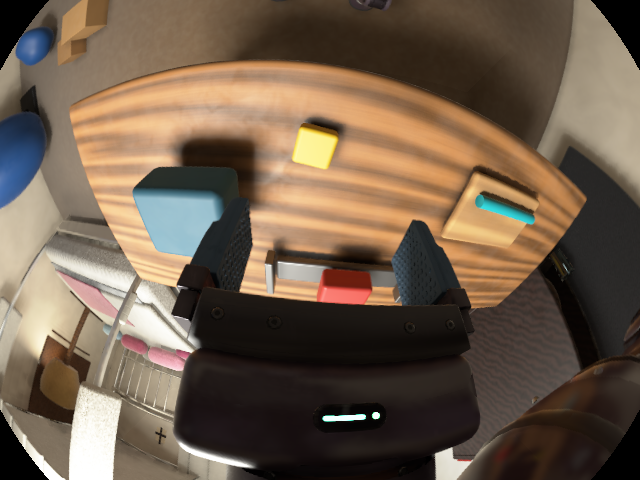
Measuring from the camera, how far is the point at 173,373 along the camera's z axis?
2.305m

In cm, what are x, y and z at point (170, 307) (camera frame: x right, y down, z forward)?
(-123.6, 55.8, 145.0)

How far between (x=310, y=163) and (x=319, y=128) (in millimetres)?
46

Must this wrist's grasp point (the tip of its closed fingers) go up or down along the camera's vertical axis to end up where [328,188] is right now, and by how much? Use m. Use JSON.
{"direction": "up", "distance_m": 0.073}

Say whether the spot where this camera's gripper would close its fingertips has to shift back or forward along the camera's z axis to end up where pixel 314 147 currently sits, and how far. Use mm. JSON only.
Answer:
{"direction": "forward", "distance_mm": 117}

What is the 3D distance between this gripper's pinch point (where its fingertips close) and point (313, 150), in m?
0.160

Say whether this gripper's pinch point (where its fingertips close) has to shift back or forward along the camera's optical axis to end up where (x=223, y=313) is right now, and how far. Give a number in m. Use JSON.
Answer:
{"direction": "back", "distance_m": 0.073}

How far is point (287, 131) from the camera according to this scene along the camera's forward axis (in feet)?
0.851

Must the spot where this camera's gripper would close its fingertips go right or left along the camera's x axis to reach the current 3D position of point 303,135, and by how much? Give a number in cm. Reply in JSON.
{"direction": "left", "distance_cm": 2.5}

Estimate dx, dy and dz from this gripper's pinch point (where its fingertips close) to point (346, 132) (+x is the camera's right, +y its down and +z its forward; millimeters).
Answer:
(29, -136, 129)

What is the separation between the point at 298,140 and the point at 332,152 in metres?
0.044

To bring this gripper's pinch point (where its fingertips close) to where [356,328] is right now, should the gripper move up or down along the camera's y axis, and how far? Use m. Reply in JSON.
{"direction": "down", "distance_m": 0.031}

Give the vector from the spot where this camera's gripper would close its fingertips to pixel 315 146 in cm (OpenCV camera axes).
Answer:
(-1.1, -10.9, 11.7)

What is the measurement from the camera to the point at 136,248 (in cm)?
42.4

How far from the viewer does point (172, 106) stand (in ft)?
0.712

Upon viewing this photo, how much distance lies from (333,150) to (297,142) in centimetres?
4.5

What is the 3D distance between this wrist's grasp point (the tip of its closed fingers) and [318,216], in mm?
230

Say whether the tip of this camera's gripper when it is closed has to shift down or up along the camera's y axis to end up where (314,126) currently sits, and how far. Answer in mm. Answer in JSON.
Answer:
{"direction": "up", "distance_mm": 134}

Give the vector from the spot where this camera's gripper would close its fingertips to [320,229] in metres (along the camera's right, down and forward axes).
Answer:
(-0.005, -0.014, 0.247)

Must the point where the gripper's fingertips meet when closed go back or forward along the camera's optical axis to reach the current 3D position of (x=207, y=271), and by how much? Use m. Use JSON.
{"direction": "back", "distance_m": 0.056}
